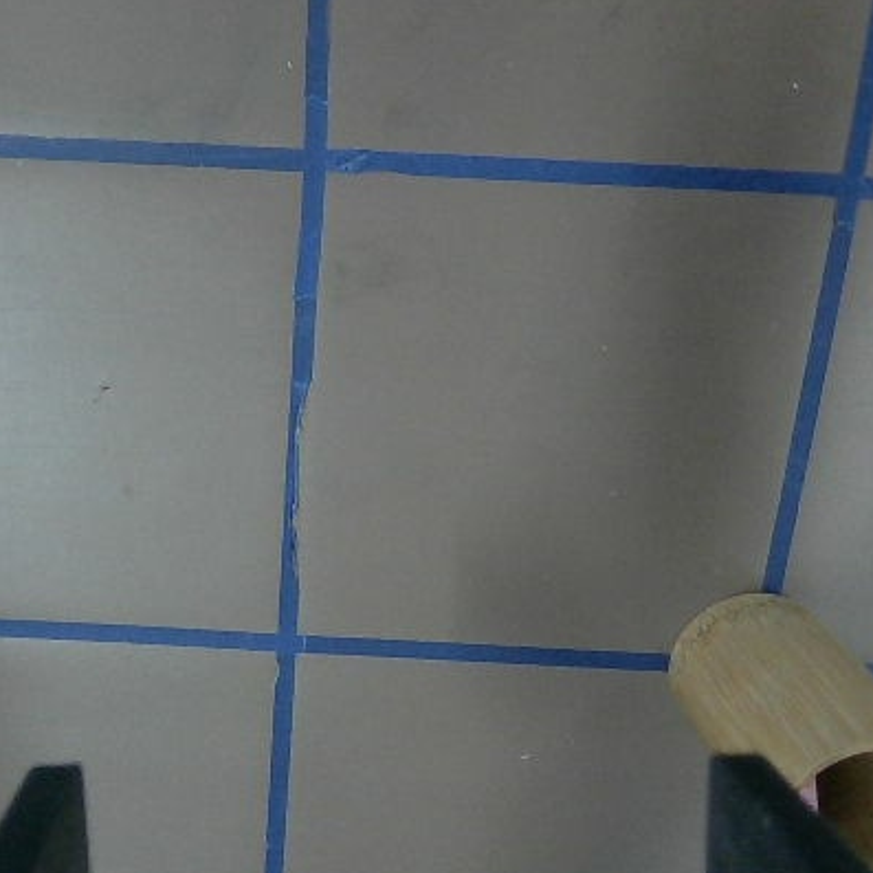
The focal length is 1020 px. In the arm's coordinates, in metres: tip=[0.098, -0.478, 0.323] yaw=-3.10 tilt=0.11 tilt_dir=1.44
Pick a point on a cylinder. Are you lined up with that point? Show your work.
Cylinder: pixel (766, 687)
Going straight down, the gripper lands at: (354, 383)
Gap right in the image ≈ 0.174 m
Gap up in the image ≈ -0.122 m
Image right, in the arm's axes = (cos(yaw), sin(yaw)) = (cos(-3.10), sin(-3.10)) = (-0.999, -0.042)
Image up, in the arm's axes = (-sin(yaw), cos(yaw)) = (0.042, -0.999)
Move = gap right × image right + gap up × image up = 0.174 × (-0.999, -0.042) + (-0.122) × (0.042, -0.999) = (-0.179, 0.115) m
Target = tip + move = (0.098, -0.478) + (-0.179, 0.115) = (-0.081, -0.363) m
Distance to move = √((-0.179)² + 0.115²) = 0.213 m
Lined up (within 0.02 m)? 0.213 ≥ 0.02, so no
